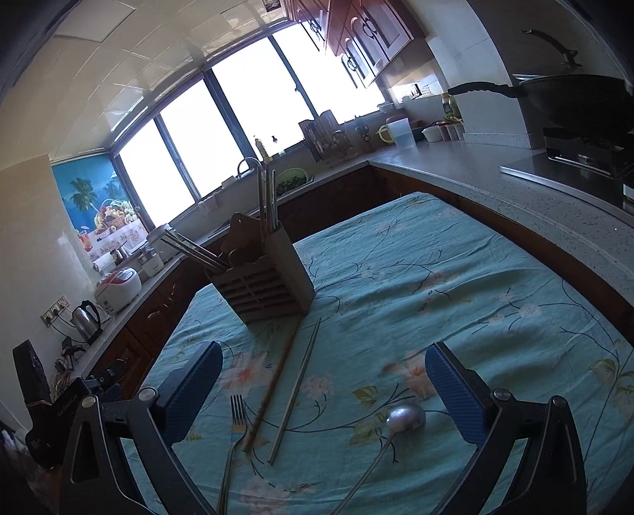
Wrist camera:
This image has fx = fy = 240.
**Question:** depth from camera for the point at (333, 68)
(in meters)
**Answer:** ~1.53 metres

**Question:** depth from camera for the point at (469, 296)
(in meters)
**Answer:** ~0.25 metres

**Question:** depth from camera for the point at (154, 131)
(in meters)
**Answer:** ~1.67 metres

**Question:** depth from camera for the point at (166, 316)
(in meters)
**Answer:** ~1.22 metres

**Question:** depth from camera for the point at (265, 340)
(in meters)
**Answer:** ~0.37 metres

